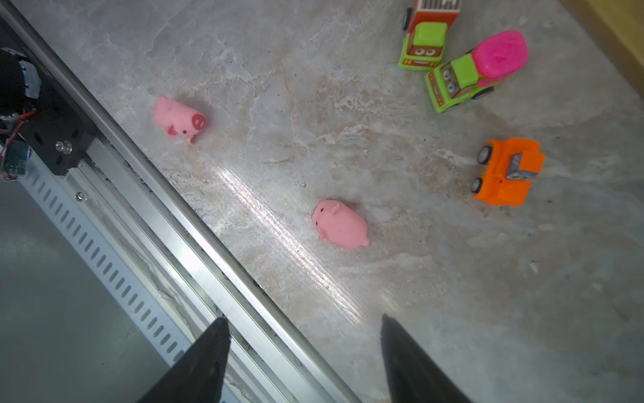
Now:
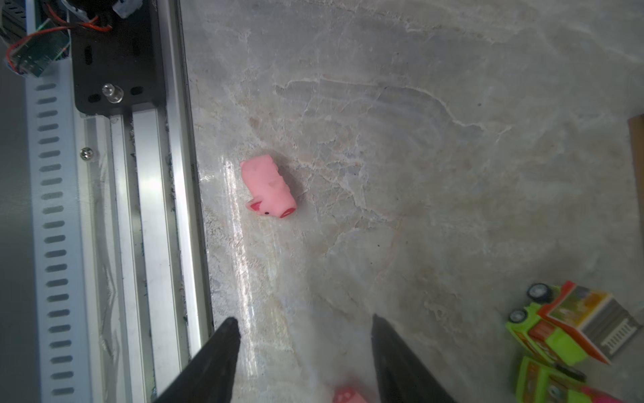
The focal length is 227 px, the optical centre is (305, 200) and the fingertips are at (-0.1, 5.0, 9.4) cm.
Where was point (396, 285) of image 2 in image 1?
[308, 110]
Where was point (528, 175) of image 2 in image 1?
out of view
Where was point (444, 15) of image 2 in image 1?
out of view
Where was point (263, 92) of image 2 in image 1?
[142, 65]
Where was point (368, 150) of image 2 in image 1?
[228, 38]
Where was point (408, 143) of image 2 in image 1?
[250, 5]
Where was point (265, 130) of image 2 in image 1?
[160, 88]
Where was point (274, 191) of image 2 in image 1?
[175, 112]
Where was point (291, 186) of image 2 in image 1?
[199, 107]
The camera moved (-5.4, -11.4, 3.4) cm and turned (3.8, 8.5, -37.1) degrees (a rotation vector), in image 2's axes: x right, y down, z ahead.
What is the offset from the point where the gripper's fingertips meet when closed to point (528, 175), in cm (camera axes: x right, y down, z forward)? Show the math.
Match in image 1: out of view, so can't triangulate
Estimated depth ≈ 17.3 cm
Right of the camera ≈ 17.2 cm
Down from the camera ≈ -1.9 cm
Offset = (right, down, depth) − fingertips = (17.2, -1.9, 17.3) − (-0.1, 5.0, 9.4) = (17.3, -6.9, 7.9) cm
Between the fingers? no
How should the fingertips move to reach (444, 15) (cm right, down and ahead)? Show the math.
Match in image 1: out of view, so can't triangulate
Estimated depth ≈ 18.4 cm
Right of the camera ≈ 11.4 cm
Down from the camera ≈ -14.1 cm
Offset = (right, down, depth) − fingertips = (11.4, -14.1, 18.4) − (-0.1, 5.0, 9.4) = (11.5, -19.1, 9.0) cm
Between the fingers? no
